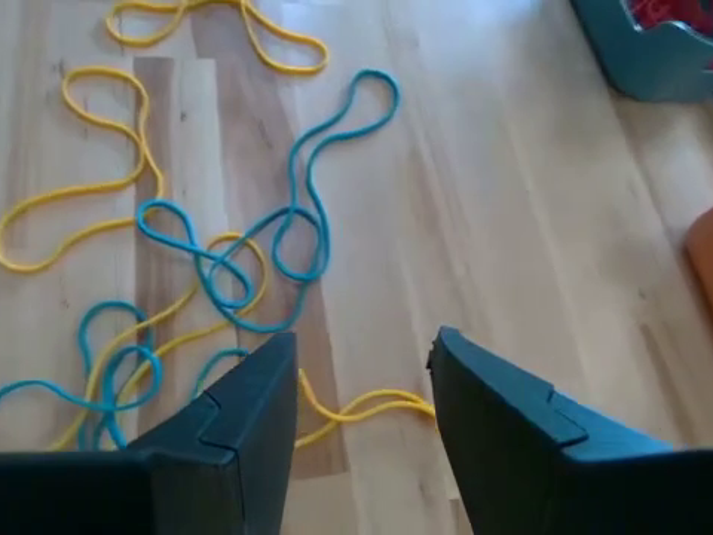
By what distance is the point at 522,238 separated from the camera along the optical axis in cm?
28.1

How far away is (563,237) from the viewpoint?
28.9 cm

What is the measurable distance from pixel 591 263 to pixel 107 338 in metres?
0.261

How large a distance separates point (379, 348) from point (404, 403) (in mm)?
28

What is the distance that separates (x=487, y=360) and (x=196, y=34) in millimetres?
269

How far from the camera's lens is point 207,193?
241mm

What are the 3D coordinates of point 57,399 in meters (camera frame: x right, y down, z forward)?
(-0.124, 0.054, 0.190)

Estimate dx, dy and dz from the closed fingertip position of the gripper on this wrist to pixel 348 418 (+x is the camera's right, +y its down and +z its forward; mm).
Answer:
(-7, 49, 107)

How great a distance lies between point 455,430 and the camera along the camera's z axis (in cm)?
9.0

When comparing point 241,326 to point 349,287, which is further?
point 349,287

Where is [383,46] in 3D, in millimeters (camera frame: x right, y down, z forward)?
(17, -141, 308)

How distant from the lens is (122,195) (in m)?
0.229

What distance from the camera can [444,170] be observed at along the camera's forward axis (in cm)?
28.5

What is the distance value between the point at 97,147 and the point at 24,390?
0.120 meters

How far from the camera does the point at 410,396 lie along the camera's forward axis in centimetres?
22.9

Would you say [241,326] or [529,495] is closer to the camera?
[529,495]

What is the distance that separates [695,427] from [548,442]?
0.263 m

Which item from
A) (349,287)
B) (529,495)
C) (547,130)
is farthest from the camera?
(547,130)

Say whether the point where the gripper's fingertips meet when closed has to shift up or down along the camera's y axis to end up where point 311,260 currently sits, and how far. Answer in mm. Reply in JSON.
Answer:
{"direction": "up", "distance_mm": 22}

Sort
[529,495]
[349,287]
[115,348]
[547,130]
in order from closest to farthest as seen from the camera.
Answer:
[529,495] → [115,348] → [349,287] → [547,130]

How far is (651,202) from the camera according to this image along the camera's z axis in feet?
1.038

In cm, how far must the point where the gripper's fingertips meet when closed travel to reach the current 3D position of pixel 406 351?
13.2

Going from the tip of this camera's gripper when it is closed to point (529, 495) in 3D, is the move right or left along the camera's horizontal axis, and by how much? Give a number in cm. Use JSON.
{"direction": "right", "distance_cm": 2.0}

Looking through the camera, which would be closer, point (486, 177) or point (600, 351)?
point (600, 351)

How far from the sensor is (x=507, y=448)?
0.234 feet

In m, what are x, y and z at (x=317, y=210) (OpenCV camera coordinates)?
(-0.021, -0.030, 0.253)

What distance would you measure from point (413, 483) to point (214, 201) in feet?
0.539
